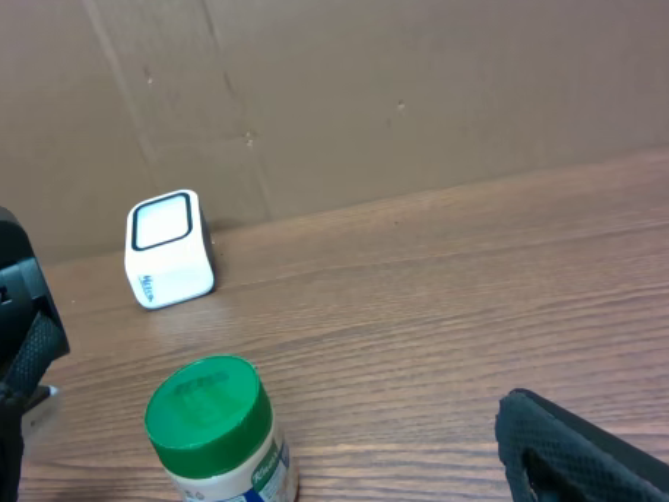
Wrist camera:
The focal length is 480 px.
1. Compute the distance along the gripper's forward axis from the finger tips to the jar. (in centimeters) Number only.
10.1
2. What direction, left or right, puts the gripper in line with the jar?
left
